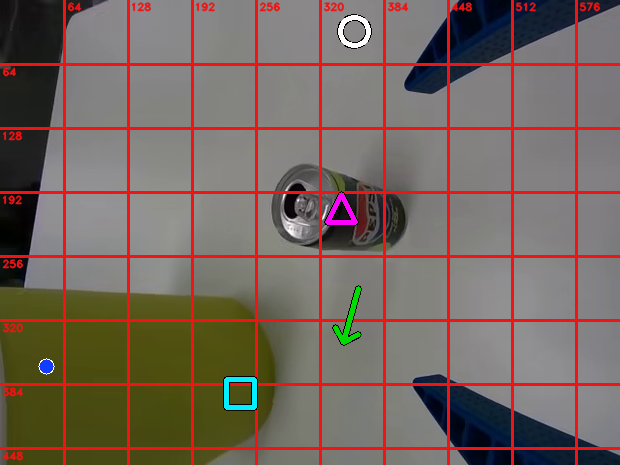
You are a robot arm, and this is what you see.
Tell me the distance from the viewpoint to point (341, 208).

Approximately 23.0 centimeters.

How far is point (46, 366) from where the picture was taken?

Roughly 22.4 centimeters.

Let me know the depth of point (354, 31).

The depth is 34.5 centimeters.

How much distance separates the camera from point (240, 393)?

About 34.1 centimeters.

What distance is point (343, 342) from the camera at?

Maybe 33.4 centimeters.

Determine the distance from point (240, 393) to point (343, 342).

Around 10.4 centimeters.

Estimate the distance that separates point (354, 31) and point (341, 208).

Approximately 20.7 centimeters.

